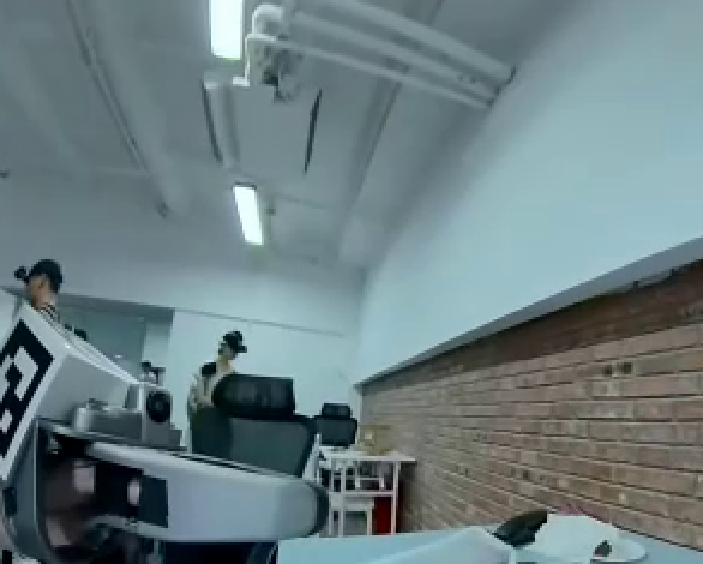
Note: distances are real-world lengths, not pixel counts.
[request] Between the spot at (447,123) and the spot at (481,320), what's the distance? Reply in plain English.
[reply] Around 1.85 m.
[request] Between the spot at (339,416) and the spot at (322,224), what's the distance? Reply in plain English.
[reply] Around 2.21 m.
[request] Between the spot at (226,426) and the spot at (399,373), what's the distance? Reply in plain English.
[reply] Around 1.89 m.
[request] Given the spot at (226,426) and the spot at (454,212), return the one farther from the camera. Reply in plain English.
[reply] The spot at (454,212), by depth.
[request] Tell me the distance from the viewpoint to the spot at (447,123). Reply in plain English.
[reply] Roughly 2.69 m from the viewpoint.
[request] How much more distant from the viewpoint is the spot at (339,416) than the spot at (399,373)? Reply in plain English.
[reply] 0.80 m farther.
